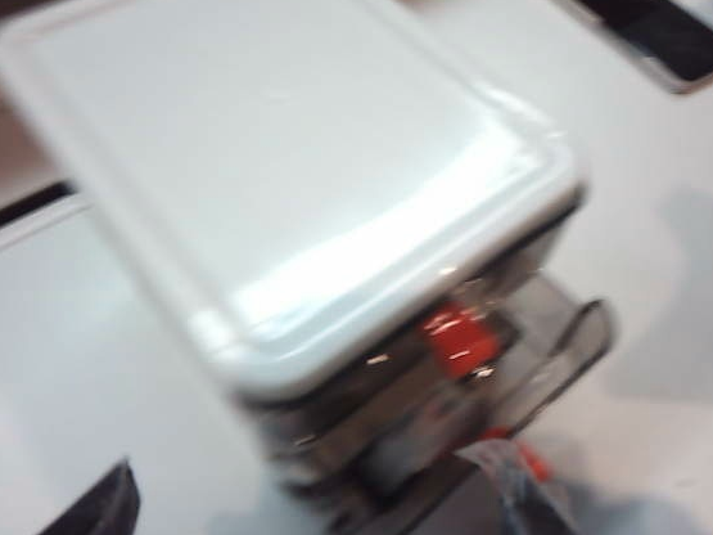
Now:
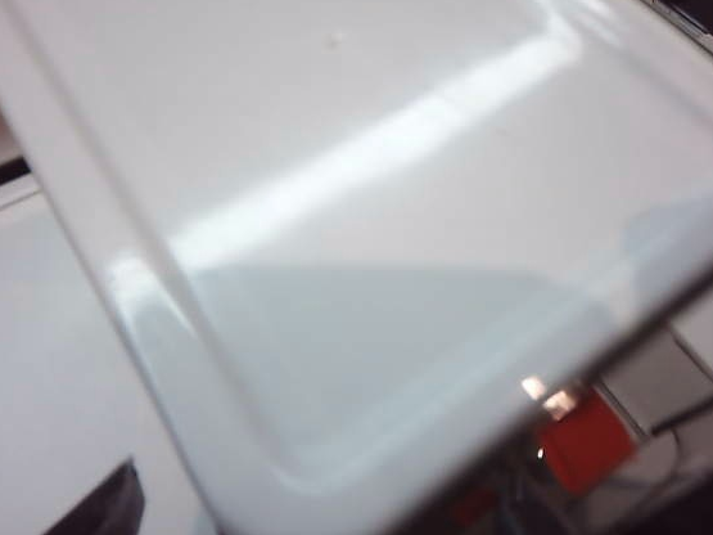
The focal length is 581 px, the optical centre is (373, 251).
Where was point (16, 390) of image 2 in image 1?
[62, 376]
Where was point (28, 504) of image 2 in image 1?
[77, 465]
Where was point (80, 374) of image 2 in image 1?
[113, 363]
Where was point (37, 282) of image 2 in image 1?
[75, 289]
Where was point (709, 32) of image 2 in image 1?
[647, 56]
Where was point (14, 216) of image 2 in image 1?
[53, 236]
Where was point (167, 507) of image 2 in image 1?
[187, 464]
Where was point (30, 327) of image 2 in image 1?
[71, 326]
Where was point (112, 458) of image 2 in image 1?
[142, 428]
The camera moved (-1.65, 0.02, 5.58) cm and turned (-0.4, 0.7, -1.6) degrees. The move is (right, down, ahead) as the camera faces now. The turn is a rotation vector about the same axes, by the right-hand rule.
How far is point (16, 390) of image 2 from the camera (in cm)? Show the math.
Match in image 1: (62, 376)
Lens distortion: small
Corrected for the turn = (62, 376) rotated by (0.4, -0.7, 1.6) degrees = (50, 364)
Parallax in x = 50 - 16 = 34 px
Pixels from centre = 50 - 373 = -323 px
Depth = (focal length * move right - pixels from centre * move ahead) / parallax = (581 * (-1.65) - (-323) * 5.58) / 34 = (-958.65 - (-1802.34)) / 34 = 843.69 / 34 = 24.8 cm
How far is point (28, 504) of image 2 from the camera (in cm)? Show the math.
Match in image 1: (77, 465)
Lens distortion: small
Corrected for the turn = (77, 465) rotated by (0.4, -0.7, 1.6) degrees = (63, 453)
Parallax in y = 453 - 504 = -51 px
Pixels from centre = 453 - 251 = 202 px
Depth = (focal length * move down - pixels from centre * move ahead) / parallax = (581 * 0.02 - 202 * 5.58) / (-51) = (11.62 - 1127.16) / (-51) = -1115.54 / (-51) = 21.9 cm
